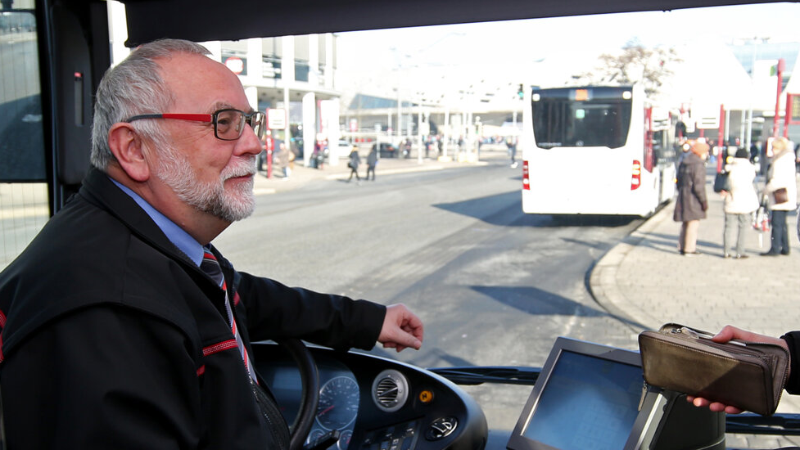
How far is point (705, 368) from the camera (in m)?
1.442
